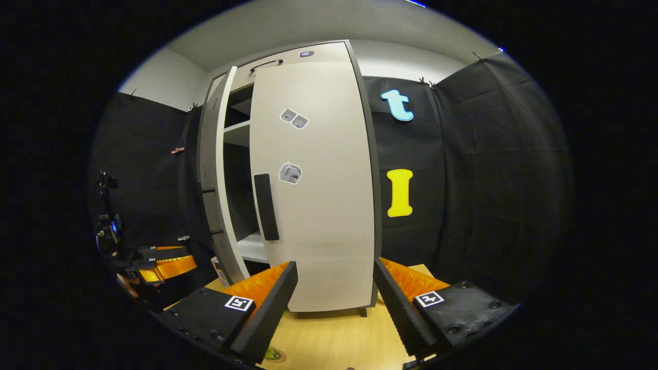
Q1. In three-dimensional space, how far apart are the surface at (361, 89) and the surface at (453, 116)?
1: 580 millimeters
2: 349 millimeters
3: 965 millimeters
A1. 3

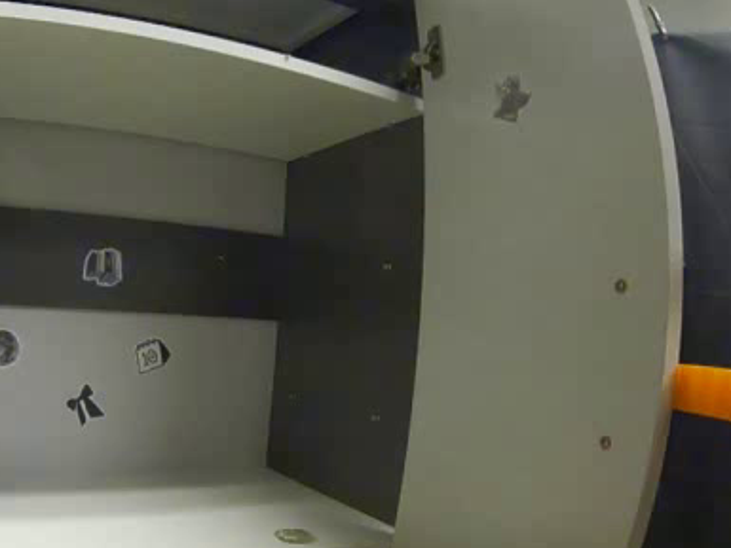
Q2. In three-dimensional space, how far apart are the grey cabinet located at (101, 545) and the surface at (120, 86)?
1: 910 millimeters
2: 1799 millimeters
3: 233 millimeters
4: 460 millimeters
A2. 4

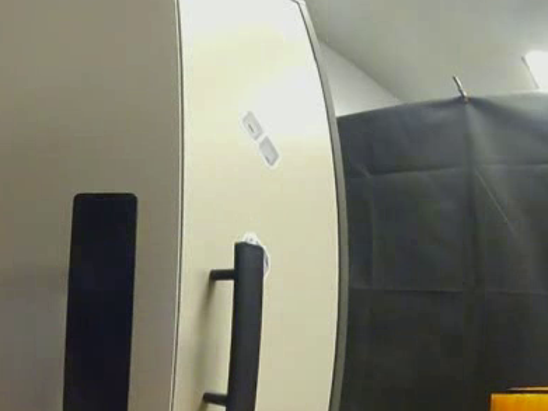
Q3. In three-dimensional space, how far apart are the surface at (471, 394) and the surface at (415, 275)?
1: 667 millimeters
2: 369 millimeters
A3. 2

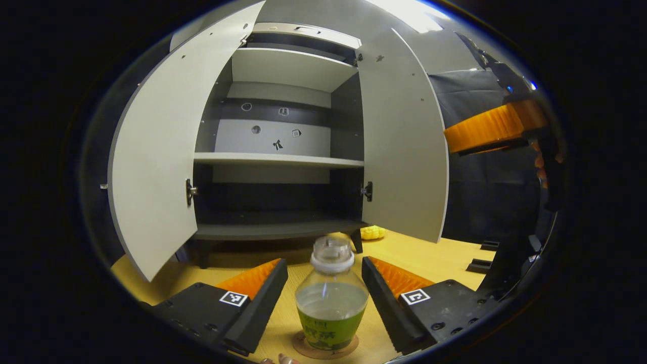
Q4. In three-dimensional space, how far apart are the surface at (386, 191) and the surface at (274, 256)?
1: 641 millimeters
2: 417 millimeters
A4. 2

